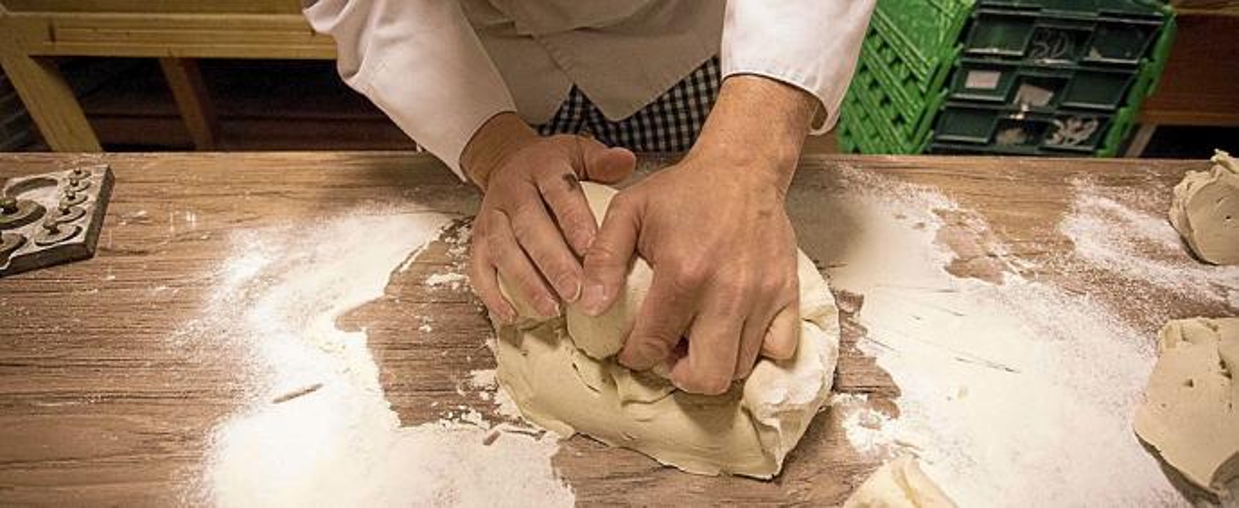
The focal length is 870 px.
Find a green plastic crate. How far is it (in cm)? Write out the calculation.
Position in the image: (1040, 85)
Edges: (952, 81), (1130, 88)
Size in the image = √((1130 − 952)² + (88 − 81)²) = 178 px
Physical size ≈ 26.9 cm
Depth = focal length × physical size ÷ size in the image = 870 × 26.9 ÷ 178 = 131.5 cm
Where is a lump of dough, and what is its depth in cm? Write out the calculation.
Position in the image: (654, 406)
Edges: (500, 367), (823, 399)
Size in the image = √((823 − 500)² + (399 − 367)²) = 325 px
Physical size ≈ 26.8 cm
Depth = focal length × physical size ÷ size in the image = 870 × 26.8 ÷ 325 = 71.7 cm
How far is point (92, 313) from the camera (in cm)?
83.3
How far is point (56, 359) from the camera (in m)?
0.790
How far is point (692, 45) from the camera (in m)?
0.967
